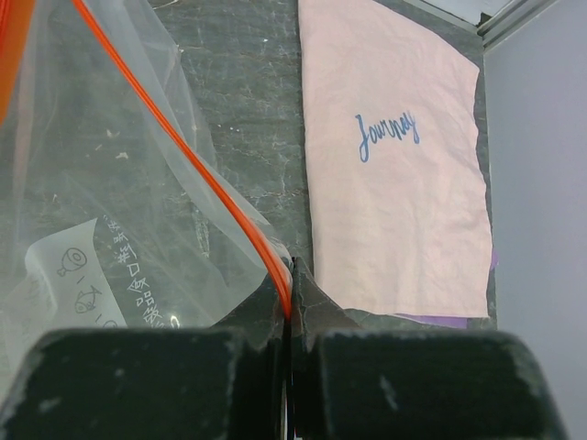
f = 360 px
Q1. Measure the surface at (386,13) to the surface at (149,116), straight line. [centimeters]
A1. approx. 35.5cm

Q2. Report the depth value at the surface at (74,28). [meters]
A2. approx. 0.357m

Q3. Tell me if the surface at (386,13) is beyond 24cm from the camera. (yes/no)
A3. yes

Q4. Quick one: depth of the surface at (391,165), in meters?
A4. approx. 0.433m

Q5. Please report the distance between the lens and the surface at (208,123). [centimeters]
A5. approx. 39.3cm

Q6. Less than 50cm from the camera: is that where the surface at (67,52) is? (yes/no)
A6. yes

